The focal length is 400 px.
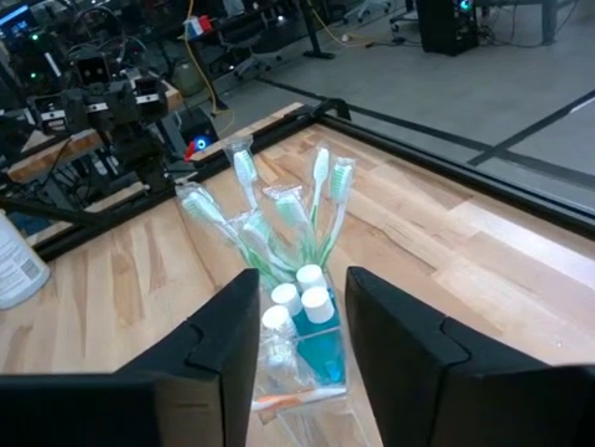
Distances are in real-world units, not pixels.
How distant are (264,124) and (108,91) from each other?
446mm

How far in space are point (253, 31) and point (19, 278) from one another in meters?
4.380

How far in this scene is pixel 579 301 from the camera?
0.363m

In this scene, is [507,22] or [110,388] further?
[507,22]

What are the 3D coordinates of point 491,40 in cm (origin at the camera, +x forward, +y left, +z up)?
(333.0, -156.1, 147.8)

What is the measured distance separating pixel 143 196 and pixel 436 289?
0.621m

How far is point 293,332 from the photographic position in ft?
1.056

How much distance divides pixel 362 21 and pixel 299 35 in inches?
34.23

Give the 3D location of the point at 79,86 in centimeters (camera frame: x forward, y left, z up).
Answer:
(60.4, 34.0, 21.4)

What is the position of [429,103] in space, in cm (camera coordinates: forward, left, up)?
(279.7, -89.3, 81.5)

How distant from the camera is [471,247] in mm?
452

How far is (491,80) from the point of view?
278.6cm

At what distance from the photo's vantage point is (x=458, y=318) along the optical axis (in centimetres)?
38.5

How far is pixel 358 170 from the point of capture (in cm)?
66.1

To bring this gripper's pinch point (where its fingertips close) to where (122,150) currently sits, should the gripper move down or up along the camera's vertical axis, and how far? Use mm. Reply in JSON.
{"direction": "up", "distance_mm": 152}

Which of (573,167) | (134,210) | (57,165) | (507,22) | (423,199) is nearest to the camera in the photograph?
(423,199)

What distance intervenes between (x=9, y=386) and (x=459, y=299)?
414mm

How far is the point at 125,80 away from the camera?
1.967 ft

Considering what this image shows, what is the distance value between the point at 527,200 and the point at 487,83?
8.730ft

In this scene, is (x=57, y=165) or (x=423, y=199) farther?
(x=57, y=165)

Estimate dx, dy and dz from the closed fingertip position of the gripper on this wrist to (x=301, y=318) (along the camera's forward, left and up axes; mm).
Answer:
(221, 1, -59)

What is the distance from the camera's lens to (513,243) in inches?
17.22

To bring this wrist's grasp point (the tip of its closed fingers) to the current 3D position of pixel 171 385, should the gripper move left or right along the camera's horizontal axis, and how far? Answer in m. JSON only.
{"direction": "left", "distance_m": 0.016}

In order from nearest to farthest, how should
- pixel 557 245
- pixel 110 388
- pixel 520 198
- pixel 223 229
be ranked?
pixel 110 388 → pixel 223 229 → pixel 557 245 → pixel 520 198

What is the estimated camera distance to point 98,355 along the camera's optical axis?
19.48 inches

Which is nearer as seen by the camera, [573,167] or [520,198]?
[520,198]

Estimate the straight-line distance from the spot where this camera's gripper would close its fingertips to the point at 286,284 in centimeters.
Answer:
24.0
